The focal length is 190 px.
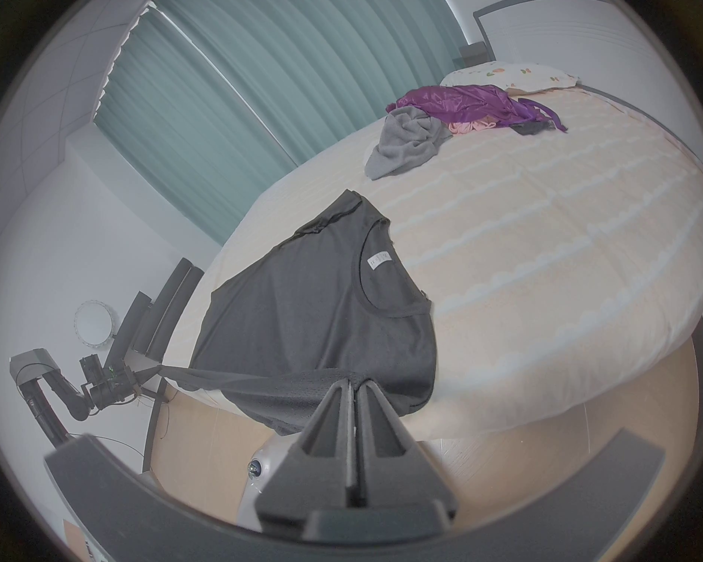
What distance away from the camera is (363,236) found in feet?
1.028

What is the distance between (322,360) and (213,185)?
2329 millimetres

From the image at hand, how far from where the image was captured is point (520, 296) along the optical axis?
148 mm

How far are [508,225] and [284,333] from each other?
0.339 metres

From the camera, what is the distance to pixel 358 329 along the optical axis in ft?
0.734

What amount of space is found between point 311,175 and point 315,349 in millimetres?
866

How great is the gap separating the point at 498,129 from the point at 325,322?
1.848ft

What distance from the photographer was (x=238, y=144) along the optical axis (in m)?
1.352

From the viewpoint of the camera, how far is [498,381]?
12.5 cm

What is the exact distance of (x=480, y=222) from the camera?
0.717 ft

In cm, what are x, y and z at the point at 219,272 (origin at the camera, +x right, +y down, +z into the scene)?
(-56.2, -3.6, 72.4)

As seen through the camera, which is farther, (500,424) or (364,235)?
(364,235)

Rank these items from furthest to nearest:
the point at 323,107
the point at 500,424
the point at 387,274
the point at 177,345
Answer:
the point at 323,107 → the point at 177,345 → the point at 387,274 → the point at 500,424

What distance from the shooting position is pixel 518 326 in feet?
0.448

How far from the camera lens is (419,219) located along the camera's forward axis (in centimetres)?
28.3

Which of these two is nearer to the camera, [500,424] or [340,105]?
[500,424]

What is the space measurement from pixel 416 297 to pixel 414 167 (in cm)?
32.4

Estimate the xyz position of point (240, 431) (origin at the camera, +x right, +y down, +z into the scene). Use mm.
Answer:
(-563, 762, 739)

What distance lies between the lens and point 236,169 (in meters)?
1.548

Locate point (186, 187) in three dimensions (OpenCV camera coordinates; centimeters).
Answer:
(-187.8, -106.9, 163.5)

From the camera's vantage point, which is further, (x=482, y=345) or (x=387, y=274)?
(x=387, y=274)

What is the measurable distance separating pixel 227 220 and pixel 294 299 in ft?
7.667

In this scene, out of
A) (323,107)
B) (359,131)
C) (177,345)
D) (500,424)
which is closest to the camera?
(500,424)
